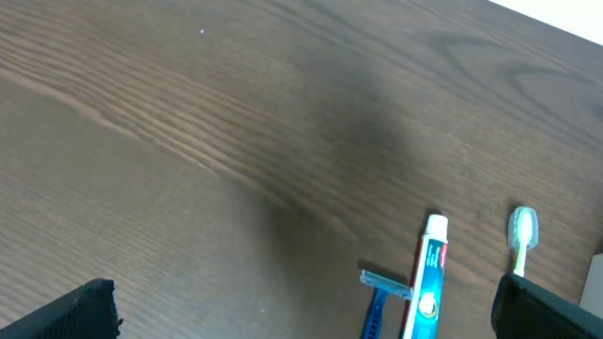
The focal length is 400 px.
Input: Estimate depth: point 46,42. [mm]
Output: Maybe 390 mm.
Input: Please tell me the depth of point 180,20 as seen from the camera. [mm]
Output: It's 420 mm away.
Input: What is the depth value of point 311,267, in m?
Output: Roughly 0.334 m.
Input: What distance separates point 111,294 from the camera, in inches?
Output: Looks like 3.8 in.
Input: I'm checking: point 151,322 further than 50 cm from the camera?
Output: no
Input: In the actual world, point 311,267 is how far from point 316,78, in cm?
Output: 19.2 cm
